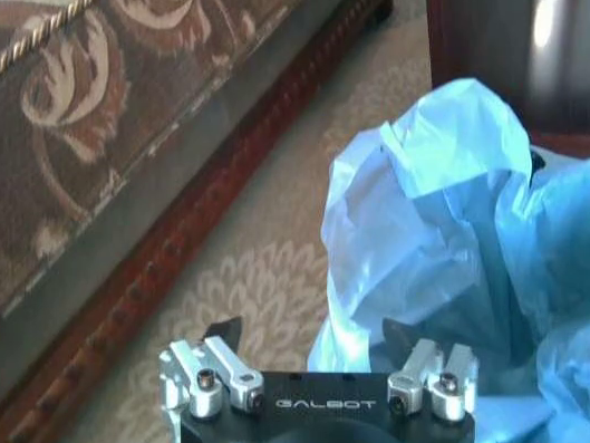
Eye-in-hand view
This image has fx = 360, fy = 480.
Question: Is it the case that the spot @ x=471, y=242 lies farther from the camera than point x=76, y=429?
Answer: nope

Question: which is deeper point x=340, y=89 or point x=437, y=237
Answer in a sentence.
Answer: Comparing point x=437, y=237 and point x=340, y=89, the more distant object is point x=340, y=89.

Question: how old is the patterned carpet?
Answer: Can't tell from the photo.

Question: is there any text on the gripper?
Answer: Yes, there's a brand name printed on its black body.

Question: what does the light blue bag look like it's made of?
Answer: It looks like thin, crinkly plastic.

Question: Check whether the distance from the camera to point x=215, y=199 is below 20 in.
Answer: nope

